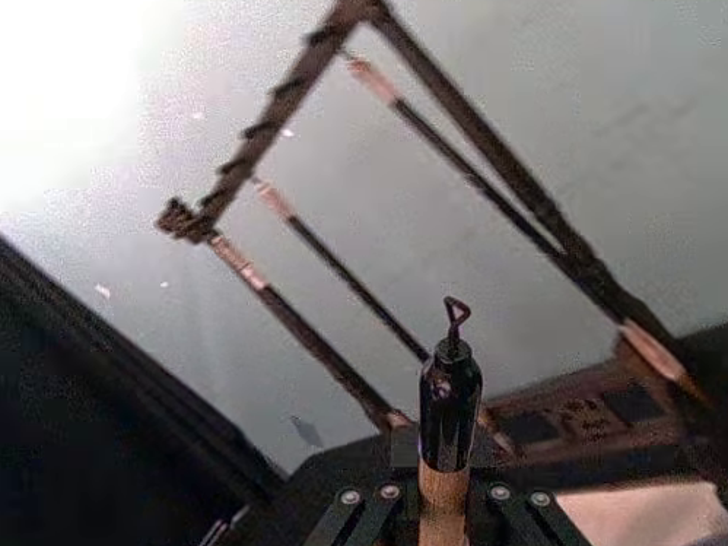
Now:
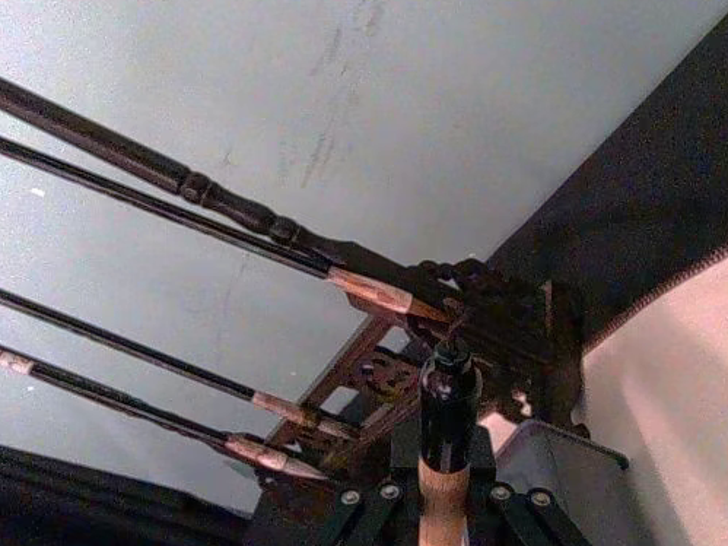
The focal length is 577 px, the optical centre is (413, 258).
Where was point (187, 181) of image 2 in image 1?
[543, 203]
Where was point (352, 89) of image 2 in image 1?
[624, 156]
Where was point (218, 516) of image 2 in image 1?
[256, 461]
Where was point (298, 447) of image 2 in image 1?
hidden
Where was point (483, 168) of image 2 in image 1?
[703, 264]
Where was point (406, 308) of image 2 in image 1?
[674, 376]
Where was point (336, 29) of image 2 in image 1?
[641, 104]
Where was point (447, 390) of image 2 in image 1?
on the gripper
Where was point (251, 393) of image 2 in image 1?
hidden
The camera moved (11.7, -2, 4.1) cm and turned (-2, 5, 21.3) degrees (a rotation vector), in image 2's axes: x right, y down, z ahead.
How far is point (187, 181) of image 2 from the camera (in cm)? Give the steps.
In image 1: (543, 203)
Lens distortion: small
With the camera's turn undone = (543, 203) rotated by (2, -5, -21.3) degrees = (461, 150)
Shift in x = 461 - 187 = 274 px
Pixels from centre = 461 - 413 = 48 px
Depth = (focal length * move right - pixels from centre * move ahead) / shift = (577 * 11.7 - 48 * 4.1) / 274 = (6750.9 - 196.8) / 274 = 6554.1 / 274 = 23.9 cm
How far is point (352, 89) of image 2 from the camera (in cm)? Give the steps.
In image 1: (624, 156)
Lens distortion: small
With the camera's turn undone = (624, 156) rotated by (2, -5, -21.3) degrees = (518, 79)
Shift in x = 518 - 352 = 166 px
Pixels from centre = 518 - 413 = 105 px
Depth = (focal length * move right - pixels from centre * move ahead) / shift = (577 * 11.7 - 105 * 4.1) / 166 = (6750.9 - 430.5) / 166 = 6320.4 / 166 = 38.1 cm
